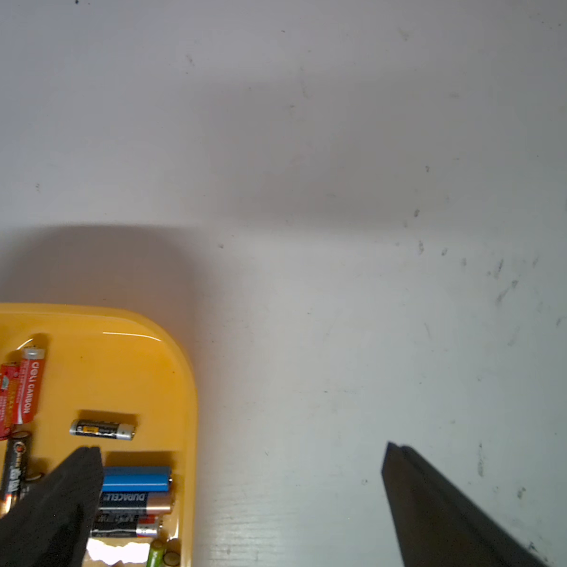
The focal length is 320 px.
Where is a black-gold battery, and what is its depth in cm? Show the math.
Position in the image: (93, 429)
Edge pixels: (70, 426), (134, 433)
Size in the image = √((134 − 70)² + (433 − 426)²) = 64 px
Physical size ≈ 4.5 cm
Distance = focal length × physical size / size in the image = 320 × 4.5 / 64 = 22.5 cm
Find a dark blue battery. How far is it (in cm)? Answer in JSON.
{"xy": [124, 480], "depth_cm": 21.1}
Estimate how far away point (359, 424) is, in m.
0.227
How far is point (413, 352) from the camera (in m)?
0.233
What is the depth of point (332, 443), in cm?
22.6
